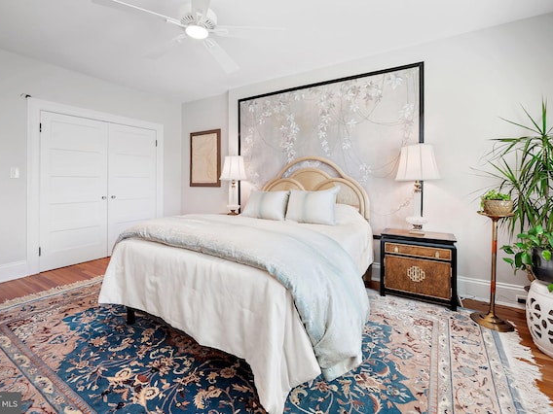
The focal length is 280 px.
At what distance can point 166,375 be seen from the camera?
1.63 metres

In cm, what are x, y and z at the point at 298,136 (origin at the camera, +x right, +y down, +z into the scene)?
(28, -93, 376)

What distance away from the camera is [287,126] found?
384cm

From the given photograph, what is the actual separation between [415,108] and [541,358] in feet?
7.71

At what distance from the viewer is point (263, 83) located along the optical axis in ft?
13.3

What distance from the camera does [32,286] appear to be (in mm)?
3050

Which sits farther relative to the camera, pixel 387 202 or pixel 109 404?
pixel 387 202

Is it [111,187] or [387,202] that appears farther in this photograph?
[111,187]

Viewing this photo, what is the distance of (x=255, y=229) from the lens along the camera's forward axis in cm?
192

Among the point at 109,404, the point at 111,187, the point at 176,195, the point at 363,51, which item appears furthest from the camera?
the point at 176,195

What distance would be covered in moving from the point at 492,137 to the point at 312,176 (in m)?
1.81

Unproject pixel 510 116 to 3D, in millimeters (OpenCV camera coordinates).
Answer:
(2135, -834, 2687)

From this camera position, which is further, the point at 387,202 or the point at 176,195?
the point at 176,195

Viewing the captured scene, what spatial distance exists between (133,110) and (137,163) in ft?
2.76

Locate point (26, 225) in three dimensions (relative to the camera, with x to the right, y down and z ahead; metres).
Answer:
(-3.06, 0.23, 3.36)

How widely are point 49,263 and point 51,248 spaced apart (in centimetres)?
20

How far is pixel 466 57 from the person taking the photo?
9.36 feet

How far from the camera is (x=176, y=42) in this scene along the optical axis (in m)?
2.91

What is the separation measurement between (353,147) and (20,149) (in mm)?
3951

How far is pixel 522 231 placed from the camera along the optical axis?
8.25ft

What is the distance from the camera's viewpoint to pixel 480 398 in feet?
4.94

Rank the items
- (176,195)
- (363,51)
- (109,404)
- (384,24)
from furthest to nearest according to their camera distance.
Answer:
(176,195) → (363,51) → (384,24) → (109,404)

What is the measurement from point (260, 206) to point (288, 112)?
1.49 metres
